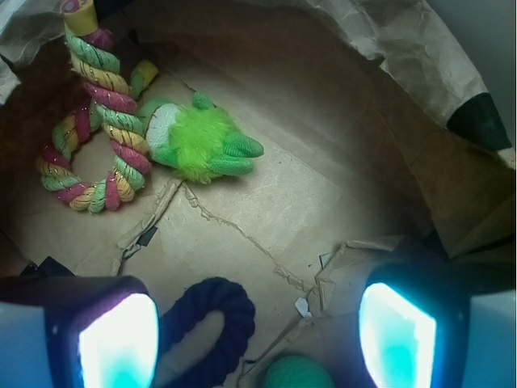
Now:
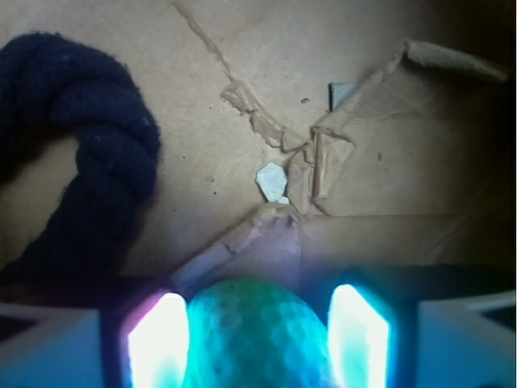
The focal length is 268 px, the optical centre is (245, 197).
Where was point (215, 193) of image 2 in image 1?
[278, 314]
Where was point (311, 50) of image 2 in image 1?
[308, 243]
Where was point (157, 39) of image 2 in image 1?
[243, 254]
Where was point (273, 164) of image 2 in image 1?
[301, 298]
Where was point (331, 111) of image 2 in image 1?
[322, 268]
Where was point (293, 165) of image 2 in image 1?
[309, 297]
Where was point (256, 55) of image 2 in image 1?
[285, 251]
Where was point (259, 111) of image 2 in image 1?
[290, 276]
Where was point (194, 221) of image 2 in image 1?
[271, 329]
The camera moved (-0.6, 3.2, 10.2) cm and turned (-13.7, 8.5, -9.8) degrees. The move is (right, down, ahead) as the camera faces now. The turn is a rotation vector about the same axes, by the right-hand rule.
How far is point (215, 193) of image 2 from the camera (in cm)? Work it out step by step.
In image 1: (278, 314)
Lens distortion: small
Without the rotation = (278, 314) rotated by (13.7, -8.5, 9.8) degrees = (224, 244)
Disparity in y = 244 - 193 = 51 px
Pixels from centre = 244 - 197 = 47 px
Depth = (focal length × move down - pixels from centre × move ahead) / disparity = (268 × 3.2 - 47 × 10.2) / 51 = (857.6 - 479.4) / 51 = 378.2 / 51 = 7.4 cm
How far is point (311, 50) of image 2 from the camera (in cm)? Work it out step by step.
In image 1: (308, 243)
Lens distortion: small
Without the rotation = (308, 243) rotated by (13.7, -8.5, 9.8) degrees = (264, 185)
Disparity in y = 185 - 50 = 135 px
Pixels from centre = 185 - 197 = -12 px
Depth = (focal length × move down - pixels from centre × move ahead) / disparity = (268 × 3.2 - (-12) × 10.2) / 135 = (857.6 - (-122.4)) / 135 = 980 / 135 = 7.3 cm
